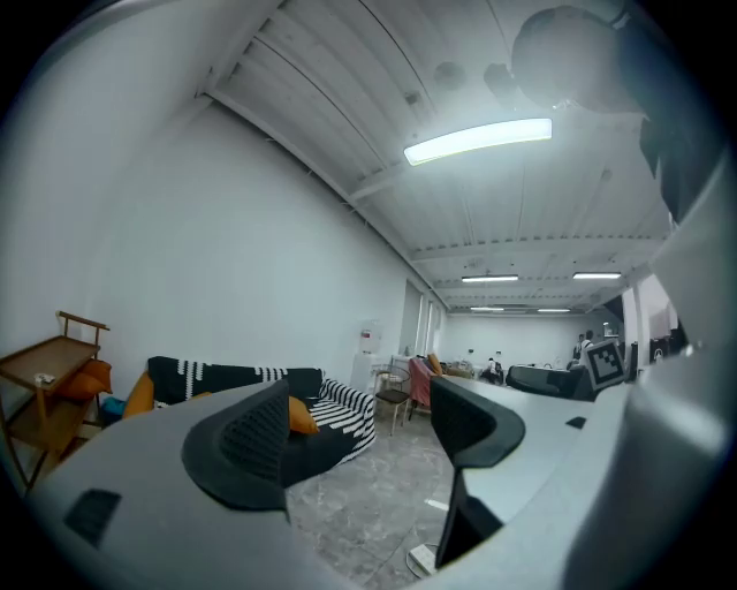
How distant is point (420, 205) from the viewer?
2.091 metres

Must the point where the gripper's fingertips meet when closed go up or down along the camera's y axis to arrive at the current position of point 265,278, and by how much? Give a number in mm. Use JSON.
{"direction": "up", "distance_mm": 204}

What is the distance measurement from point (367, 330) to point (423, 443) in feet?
4.782

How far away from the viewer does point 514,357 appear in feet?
12.744

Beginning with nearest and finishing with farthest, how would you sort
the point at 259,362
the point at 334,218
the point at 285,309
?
the point at 259,362 < the point at 285,309 < the point at 334,218

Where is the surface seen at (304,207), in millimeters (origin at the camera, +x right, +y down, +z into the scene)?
(-620, -909, 1623)

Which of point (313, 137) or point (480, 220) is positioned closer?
point (313, 137)

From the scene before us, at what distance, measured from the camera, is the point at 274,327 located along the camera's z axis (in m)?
1.377

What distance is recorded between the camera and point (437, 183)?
1.686m

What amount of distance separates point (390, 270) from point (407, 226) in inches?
31.23

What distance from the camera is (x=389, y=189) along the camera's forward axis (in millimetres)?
1926

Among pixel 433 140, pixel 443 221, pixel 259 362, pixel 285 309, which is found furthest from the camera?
pixel 443 221

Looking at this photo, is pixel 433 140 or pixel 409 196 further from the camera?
pixel 409 196

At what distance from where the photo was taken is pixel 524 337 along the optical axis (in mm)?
3829

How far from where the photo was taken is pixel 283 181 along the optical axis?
4.639ft

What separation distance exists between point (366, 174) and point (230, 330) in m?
2.039

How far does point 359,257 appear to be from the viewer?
7.597 ft

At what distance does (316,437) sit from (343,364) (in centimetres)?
113.7

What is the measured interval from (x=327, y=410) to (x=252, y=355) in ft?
2.462

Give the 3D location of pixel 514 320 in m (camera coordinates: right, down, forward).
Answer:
(4.270, 0.702, 4.079)

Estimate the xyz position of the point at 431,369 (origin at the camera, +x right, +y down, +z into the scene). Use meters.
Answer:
(1.232, 1.360, 2.995)

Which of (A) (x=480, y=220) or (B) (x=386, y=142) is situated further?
(A) (x=480, y=220)

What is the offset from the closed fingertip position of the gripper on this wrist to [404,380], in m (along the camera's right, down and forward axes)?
(0.578, 1.196, 2.286)

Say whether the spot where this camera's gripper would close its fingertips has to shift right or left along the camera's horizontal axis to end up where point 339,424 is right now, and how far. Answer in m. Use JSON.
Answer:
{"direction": "left", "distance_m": 0.196}

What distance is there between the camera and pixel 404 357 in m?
2.836

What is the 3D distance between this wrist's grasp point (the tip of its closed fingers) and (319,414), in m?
1.414

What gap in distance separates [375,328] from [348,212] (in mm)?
1557
